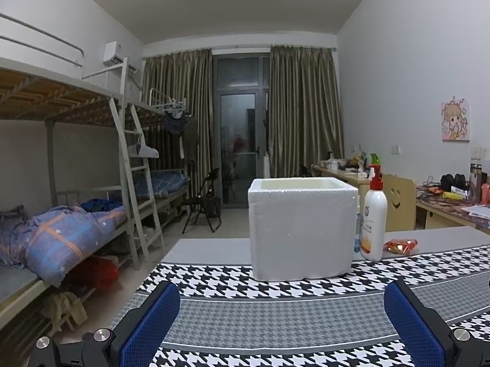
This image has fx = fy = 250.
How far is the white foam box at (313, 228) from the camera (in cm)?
41.0
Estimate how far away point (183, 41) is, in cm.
327.4
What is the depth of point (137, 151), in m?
1.80
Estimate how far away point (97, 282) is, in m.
1.35
